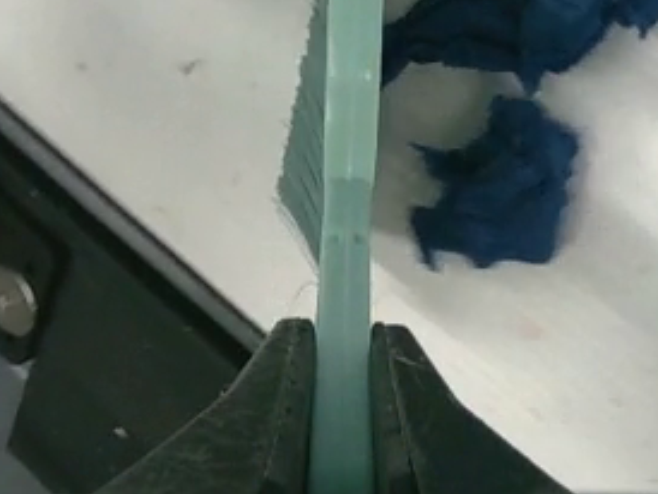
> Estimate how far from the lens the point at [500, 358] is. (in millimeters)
Around 275 mm.
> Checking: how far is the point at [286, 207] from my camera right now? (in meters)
0.284 m, roughly.
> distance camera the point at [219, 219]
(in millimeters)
Roughly 320 mm from the viewpoint.
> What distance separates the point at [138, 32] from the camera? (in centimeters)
31.4 cm.
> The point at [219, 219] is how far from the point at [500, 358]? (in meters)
Roughly 0.106 m.
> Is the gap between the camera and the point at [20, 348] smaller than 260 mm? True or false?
false
